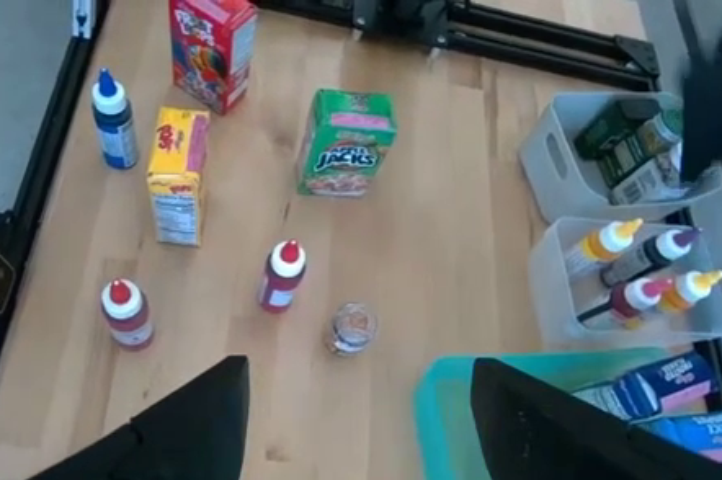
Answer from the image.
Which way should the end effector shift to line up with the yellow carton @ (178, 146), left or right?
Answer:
left
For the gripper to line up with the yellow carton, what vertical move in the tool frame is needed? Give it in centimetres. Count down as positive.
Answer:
-1.5
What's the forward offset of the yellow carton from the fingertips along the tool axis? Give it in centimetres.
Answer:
33.9
